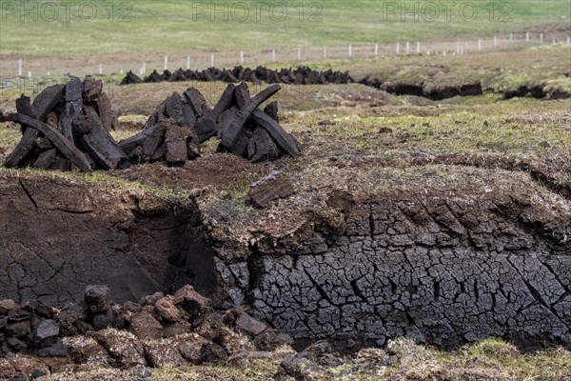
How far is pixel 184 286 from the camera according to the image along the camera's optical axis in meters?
11.6

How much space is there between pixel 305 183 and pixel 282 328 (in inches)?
76.6

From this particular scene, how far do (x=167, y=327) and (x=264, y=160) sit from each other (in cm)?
476

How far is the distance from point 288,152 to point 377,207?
2518 mm

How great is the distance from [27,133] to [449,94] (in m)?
19.0

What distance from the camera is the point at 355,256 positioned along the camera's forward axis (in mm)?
11914

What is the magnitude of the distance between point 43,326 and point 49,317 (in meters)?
0.44

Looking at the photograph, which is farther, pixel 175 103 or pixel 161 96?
pixel 161 96

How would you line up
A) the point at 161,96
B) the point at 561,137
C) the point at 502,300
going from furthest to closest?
the point at 161,96
the point at 561,137
the point at 502,300

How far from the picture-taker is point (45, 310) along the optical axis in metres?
9.88

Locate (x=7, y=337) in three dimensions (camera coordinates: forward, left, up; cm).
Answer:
(941, 232, -122)

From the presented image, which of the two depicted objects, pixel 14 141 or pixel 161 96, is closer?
pixel 14 141

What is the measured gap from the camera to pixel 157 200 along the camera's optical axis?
44.2 ft

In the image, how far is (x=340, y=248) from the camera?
39.4 feet

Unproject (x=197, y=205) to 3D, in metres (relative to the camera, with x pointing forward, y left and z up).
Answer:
(12.77, 0.99, -0.17)

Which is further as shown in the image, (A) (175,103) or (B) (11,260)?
(A) (175,103)

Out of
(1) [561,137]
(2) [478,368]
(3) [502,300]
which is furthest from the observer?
(1) [561,137]

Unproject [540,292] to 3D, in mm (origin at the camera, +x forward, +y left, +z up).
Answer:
(11711, -2634, -1059)

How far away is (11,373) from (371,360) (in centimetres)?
287

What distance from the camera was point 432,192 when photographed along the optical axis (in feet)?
40.7

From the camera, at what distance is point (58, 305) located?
40.5 feet

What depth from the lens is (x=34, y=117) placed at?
1497 cm

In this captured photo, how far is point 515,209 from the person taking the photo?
1226 cm
